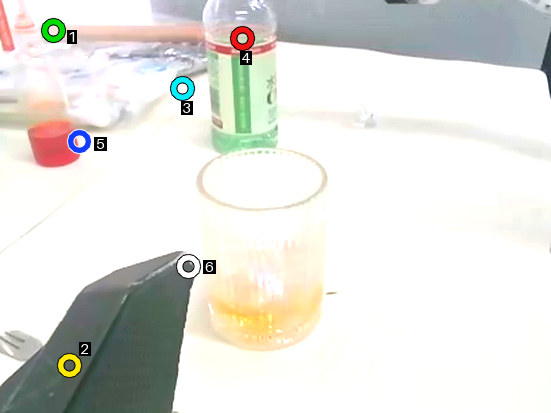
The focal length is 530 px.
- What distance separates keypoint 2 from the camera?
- The camera is 6.5cm from keypoint 2.
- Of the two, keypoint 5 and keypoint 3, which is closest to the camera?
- It looks like keypoint 5 is nearer.
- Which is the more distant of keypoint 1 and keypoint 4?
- My answer is keypoint 1.
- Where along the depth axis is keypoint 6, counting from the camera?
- Estimated at 9.8cm.
